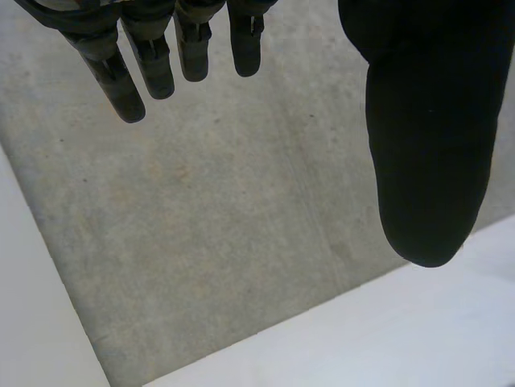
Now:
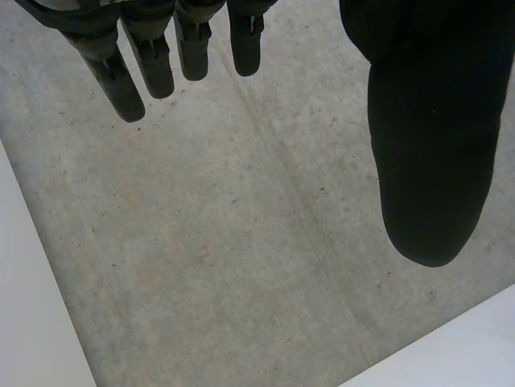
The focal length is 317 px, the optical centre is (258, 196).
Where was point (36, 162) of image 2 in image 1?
out of view
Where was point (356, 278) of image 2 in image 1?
[337, 211]
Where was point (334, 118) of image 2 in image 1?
[332, 39]
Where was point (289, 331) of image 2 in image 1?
[265, 257]
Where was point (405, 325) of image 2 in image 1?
[379, 258]
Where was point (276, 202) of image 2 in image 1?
[261, 126]
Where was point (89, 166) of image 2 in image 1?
[56, 68]
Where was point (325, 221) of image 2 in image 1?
[311, 150]
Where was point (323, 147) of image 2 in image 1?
[316, 71]
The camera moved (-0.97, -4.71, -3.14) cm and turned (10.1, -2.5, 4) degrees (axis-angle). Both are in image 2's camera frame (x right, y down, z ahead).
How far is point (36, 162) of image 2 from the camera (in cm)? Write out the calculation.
Match in image 1: out of view, so can't triangulate
Depth ≈ 72.2 cm
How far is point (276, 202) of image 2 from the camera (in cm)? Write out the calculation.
Match in image 1: (261, 126)
Lens distortion: small
Without the rotation = (261, 126) rotated by (-10.1, 2.5, -4) degrees = (272, 182)
Disparity in y = 182 − 202 = -20 px
Pixels from centre = 182 − 196 = -14 px
Depth = (focal length × move down − pixels from centre × move ahead) ÷ disparity = (317 × (-4.71) − (-14) × (-3.14)) ÷ (-20) = (-1493.07 − 43.96) ÷ (-20) = -1537.03 ÷ (-20) = 76.9 cm
